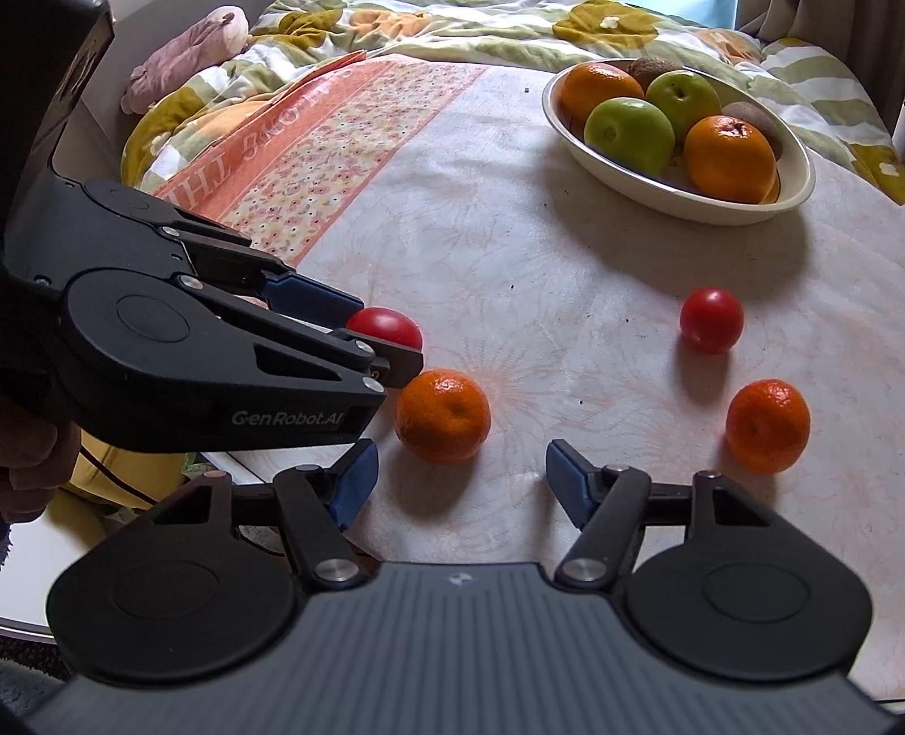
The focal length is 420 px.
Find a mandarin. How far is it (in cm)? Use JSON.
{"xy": [441, 409], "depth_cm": 15.4}
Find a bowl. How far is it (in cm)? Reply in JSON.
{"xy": [671, 195], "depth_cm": 19.0}
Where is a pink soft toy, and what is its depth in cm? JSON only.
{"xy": [215, 39], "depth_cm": 74.0}
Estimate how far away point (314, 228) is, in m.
0.26
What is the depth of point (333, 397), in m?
0.10
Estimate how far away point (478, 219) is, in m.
0.24
